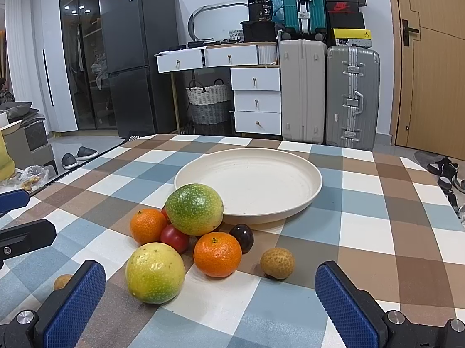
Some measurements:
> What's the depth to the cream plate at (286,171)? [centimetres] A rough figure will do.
Looks like 43 cm.
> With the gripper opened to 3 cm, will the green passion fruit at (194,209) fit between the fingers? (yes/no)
No
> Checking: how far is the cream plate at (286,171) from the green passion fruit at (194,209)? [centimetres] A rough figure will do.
About 24 cm, straight-line.
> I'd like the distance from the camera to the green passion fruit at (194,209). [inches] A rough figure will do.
I'd say 10 in.
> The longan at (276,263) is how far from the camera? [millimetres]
Around 224 mm.
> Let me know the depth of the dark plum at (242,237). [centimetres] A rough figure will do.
Close to 27 cm.
